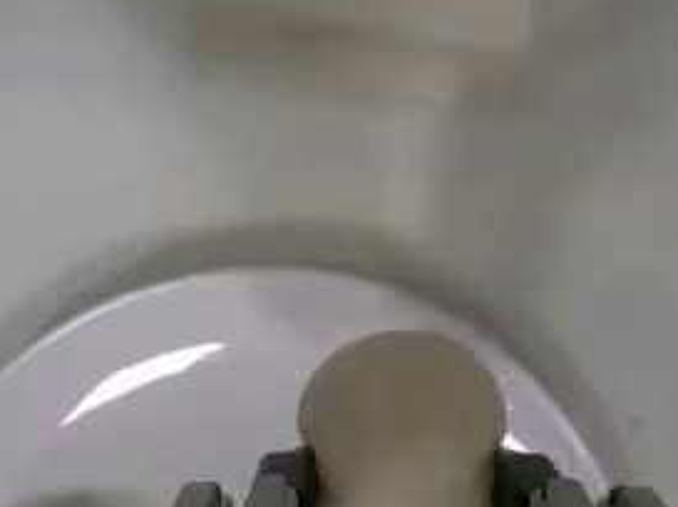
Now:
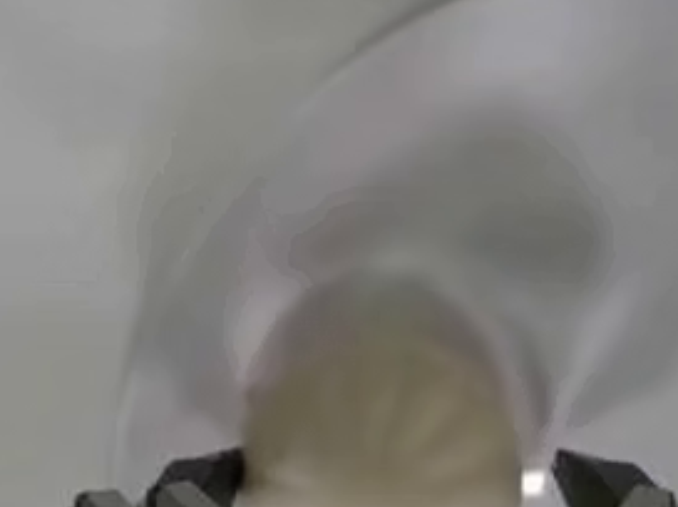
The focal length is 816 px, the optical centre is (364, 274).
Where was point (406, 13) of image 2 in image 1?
[61, 324]
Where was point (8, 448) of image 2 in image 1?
out of view
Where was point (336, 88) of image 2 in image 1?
[7, 383]
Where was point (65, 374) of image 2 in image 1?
out of view
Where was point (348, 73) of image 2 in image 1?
[16, 372]
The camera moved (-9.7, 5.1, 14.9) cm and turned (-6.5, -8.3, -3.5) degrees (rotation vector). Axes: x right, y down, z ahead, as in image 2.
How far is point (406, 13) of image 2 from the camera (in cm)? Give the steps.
Match in image 1: (61, 324)
Lens distortion: small
With the camera's turn undone = (61, 324) rotated by (6.5, 8.3, 3.5) degrees = (190, 217)
Disparity in x = 190 − 406 = -216 px
Pixels from centre = 190 − 364 = -174 px
Depth = (focal length × move right − pixels from centre × move ahead) ÷ disparity = (816 × (-9.7) − (-174) × 14.9) ÷ (-216) = (-7915.2 − (-2592.6)) ÷ (-216) = -5322.6 ÷ (-216) = 24.6 cm
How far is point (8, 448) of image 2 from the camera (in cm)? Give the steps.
Match in image 1: out of view, so can't triangulate
Estimated depth ≈ 25.1 cm
